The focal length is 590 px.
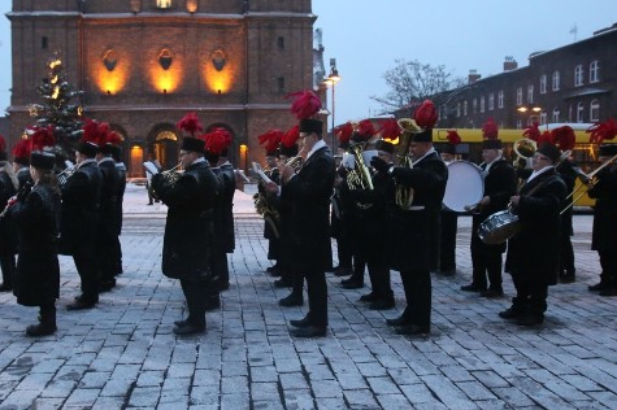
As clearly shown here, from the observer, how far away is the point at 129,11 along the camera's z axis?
4097 centimetres

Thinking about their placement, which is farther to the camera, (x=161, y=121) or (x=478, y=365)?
(x=161, y=121)

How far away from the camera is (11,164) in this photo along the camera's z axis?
8.86 metres

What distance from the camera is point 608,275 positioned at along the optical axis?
28.2 ft

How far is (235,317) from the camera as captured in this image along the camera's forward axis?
702 cm

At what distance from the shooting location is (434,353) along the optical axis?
18.5ft

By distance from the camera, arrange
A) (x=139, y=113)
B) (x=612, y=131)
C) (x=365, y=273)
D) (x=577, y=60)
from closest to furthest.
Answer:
(x=612, y=131) < (x=365, y=273) < (x=139, y=113) < (x=577, y=60)

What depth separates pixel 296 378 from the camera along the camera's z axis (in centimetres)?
492

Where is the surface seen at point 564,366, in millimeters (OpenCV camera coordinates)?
(2234, 1415, 5316)

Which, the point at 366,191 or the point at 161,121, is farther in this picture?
the point at 161,121

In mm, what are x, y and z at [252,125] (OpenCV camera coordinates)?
(-4019, -5702, 41421)

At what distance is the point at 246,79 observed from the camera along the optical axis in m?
42.4

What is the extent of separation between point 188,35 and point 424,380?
4031 centimetres

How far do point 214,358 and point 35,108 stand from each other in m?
26.0

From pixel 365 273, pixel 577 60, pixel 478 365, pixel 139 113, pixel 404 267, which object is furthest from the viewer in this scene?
pixel 577 60

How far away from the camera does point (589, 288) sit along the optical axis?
8.77 m

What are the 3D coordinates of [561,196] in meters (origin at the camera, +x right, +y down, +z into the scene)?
(2.76, -0.10, 6.60)

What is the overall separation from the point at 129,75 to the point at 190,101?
15.6ft

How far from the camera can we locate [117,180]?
27.9 feet

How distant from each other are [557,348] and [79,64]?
40814 millimetres

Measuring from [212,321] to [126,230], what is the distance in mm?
10336

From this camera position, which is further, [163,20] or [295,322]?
[163,20]

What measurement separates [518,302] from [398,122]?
8.58 ft
